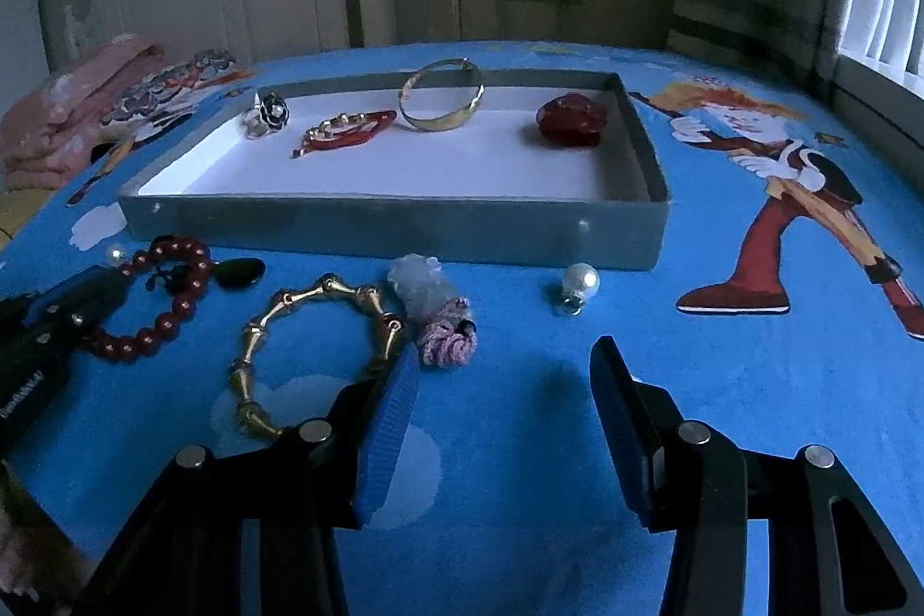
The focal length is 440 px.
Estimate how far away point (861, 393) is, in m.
0.112
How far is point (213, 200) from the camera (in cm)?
17.0
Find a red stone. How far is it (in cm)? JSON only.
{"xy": [572, 122], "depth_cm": 24.2}
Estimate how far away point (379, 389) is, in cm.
9.1
